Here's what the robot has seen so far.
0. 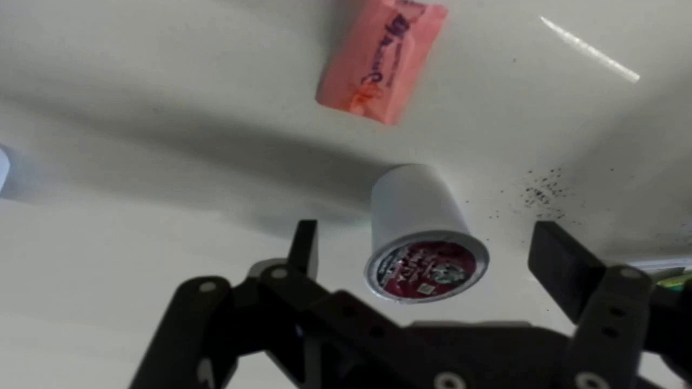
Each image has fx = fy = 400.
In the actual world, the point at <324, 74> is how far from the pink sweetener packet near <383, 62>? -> The distance separating the point at <324, 74> and the pink sweetener packet near <383, 62> is roughly 23 millimeters.
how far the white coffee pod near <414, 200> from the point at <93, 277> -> The distance separating the white coffee pod near <414, 200> and the point at <93, 277> is roughly 185 millimeters.
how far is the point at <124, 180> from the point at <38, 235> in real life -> A string stretched from the point at <38, 235> to the point at <124, 180> would measure 63 millimeters.
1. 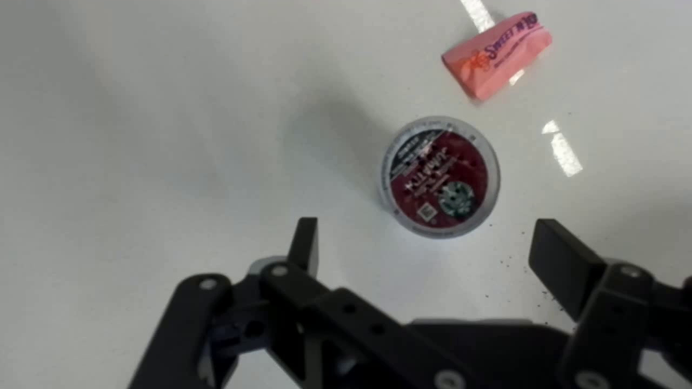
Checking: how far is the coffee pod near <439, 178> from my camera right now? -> The distance between the lens and the coffee pod near <439, 178> is 165 millimeters.
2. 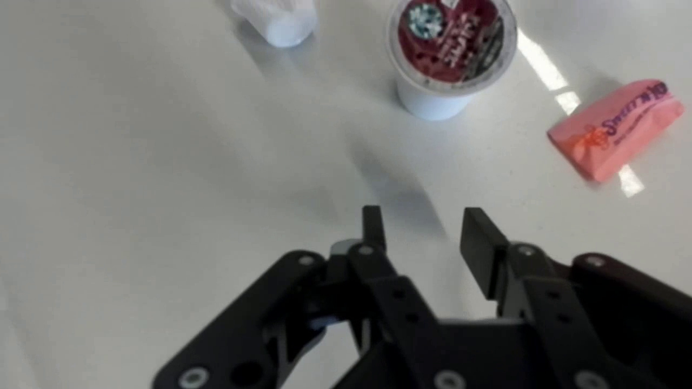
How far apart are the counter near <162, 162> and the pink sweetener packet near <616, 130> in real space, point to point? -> Going straight from the counter near <162, 162> to the pink sweetener packet near <616, 130> covers 218 millimeters.
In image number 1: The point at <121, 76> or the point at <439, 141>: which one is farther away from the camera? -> Of the point at <121, 76> and the point at <439, 141>, the more remote from the camera is the point at <121, 76>.
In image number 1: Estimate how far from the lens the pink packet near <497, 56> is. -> The estimated depth of the pink packet near <497, 56> from the camera is 208 millimeters.
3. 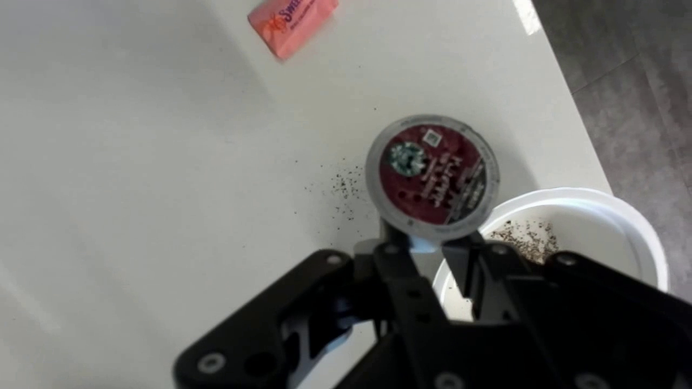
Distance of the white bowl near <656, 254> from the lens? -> In camera coordinates, the white bowl near <656, 254> has a depth of 246 millimeters.
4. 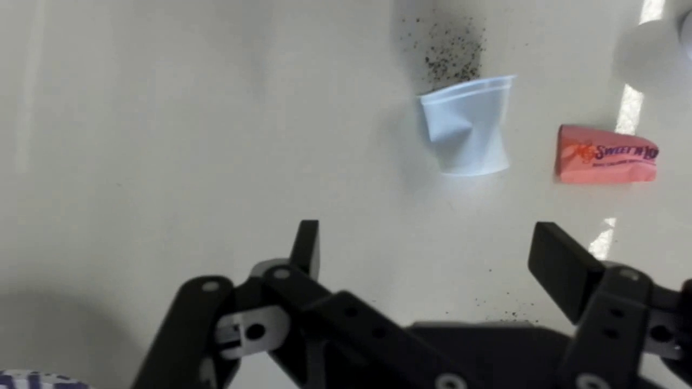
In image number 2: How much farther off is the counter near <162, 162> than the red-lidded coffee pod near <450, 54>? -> Along the optical axis, the counter near <162, 162> is offset behind the red-lidded coffee pod near <450, 54> by 48 millimeters.
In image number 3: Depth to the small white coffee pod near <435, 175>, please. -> In camera coordinates, the small white coffee pod near <435, 175> has a depth of 144 millimeters.
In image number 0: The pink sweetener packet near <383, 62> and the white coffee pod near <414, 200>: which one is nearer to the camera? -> Of the pink sweetener packet near <383, 62> and the white coffee pod near <414, 200>, nearest the camera position is the pink sweetener packet.
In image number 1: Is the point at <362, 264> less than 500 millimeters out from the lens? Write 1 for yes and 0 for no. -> 1
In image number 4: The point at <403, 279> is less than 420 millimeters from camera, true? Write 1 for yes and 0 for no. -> 1
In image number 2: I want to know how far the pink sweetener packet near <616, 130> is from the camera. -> As far as I can tell, the pink sweetener packet near <616, 130> is 179 millimeters from the camera.
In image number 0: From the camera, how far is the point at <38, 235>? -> The point at <38, 235> has a depth from the camera of 194 millimeters.
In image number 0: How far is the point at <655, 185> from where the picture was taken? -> The point at <655, 185> has a depth from the camera of 197 millimeters.
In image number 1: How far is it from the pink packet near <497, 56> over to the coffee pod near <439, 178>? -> The pink packet near <497, 56> and the coffee pod near <439, 178> are 88 millimeters apart.
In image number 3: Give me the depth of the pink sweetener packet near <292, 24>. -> In camera coordinates, the pink sweetener packet near <292, 24> has a depth of 240 millimeters.
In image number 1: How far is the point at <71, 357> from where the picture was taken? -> The depth of the point at <71, 357> is 196 millimeters.
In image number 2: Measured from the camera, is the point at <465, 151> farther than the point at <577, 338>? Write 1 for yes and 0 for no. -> 1
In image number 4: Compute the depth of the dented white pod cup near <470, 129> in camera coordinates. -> Along the camera's viewing axis, the dented white pod cup near <470, 129> is 226 millimeters out.
